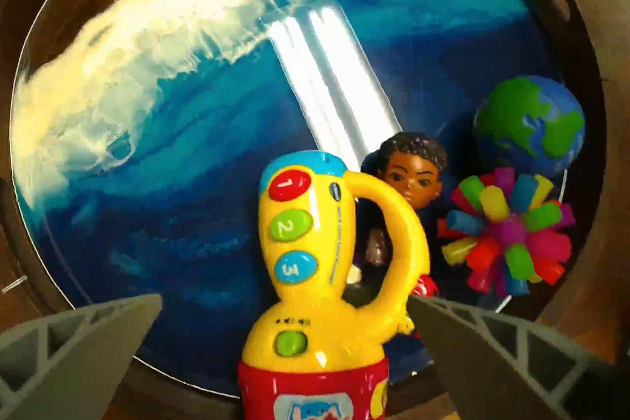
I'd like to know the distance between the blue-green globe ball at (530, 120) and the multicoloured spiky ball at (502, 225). Estimated: 2.3 in.
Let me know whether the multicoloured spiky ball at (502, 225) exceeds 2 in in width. yes
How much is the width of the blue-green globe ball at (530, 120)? Around 2.4 in, I'd say.
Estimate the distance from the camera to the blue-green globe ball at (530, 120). The camera is 7.5 in from the blue-green globe ball at (530, 120).
